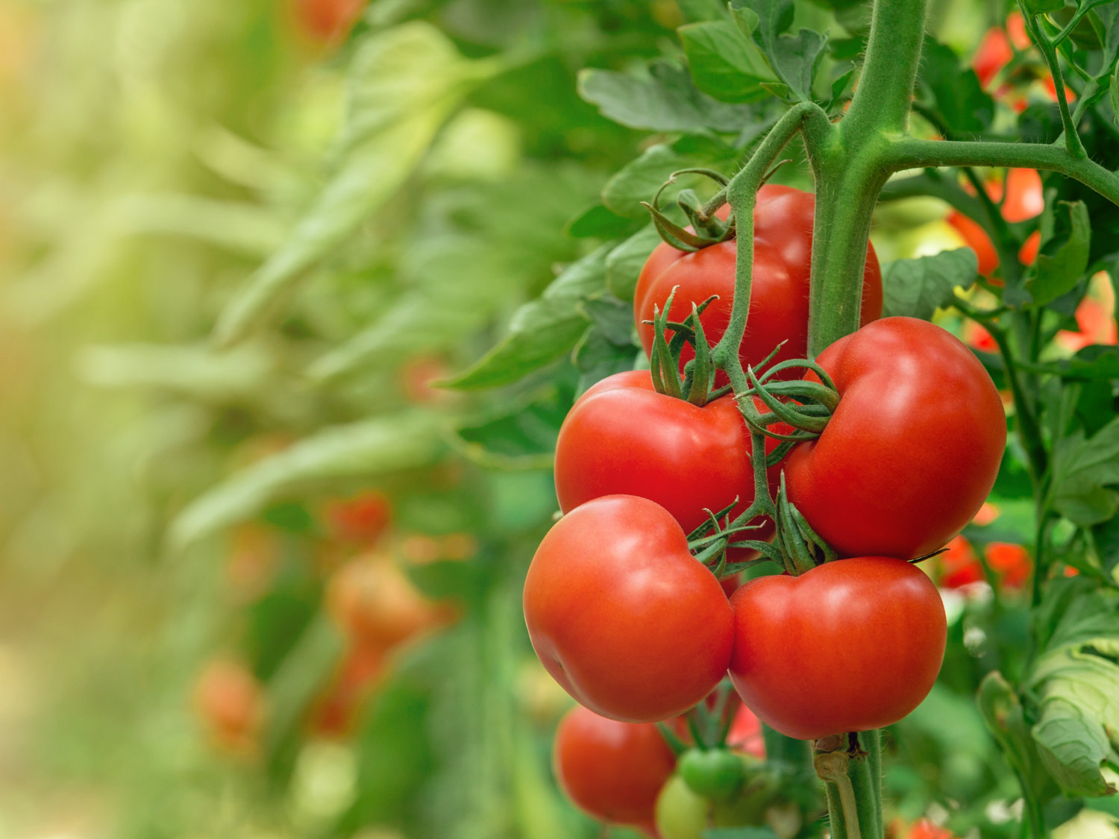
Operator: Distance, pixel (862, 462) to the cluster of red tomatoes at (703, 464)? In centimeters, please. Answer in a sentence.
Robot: Measured point to point, pixel (862, 462) and the cluster of red tomatoes at (703, 464) are 4.7 cm apart.
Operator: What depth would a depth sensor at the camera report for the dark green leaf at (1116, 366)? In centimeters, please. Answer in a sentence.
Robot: As far as I can tell, the dark green leaf at (1116, 366) is 46.6 cm from the camera.
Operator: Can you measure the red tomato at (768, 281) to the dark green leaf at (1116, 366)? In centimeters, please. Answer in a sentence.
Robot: distance from the red tomato at (768, 281) to the dark green leaf at (1116, 366) is roughly 14.0 cm
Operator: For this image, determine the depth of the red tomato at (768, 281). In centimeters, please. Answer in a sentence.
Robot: The red tomato at (768, 281) has a depth from the camera of 42.4 cm.
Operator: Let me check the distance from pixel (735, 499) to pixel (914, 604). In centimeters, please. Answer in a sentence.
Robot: A string stretched from pixel (735, 499) to pixel (914, 604) would measure 6.1 cm.
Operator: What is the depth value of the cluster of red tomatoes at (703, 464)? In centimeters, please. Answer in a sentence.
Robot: From the lens, the cluster of red tomatoes at (703, 464) is about 40.0 cm away.
